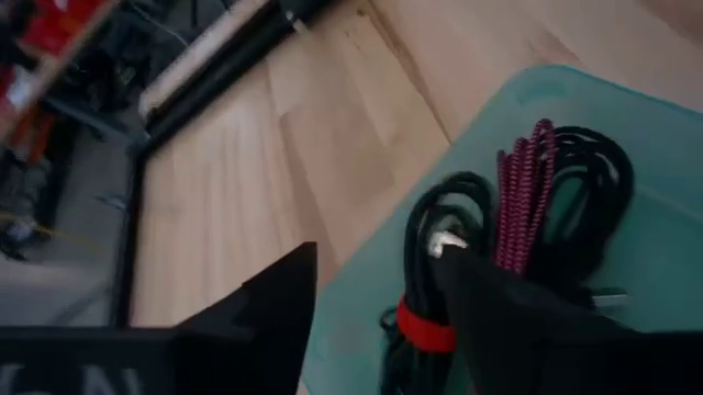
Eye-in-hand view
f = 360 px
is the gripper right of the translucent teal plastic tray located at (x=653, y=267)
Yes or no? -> no
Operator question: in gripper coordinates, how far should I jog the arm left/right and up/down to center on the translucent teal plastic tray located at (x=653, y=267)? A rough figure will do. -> right by 13 centimeters, down by 3 centimeters
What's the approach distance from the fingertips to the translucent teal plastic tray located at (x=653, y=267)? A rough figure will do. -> 5 centimeters
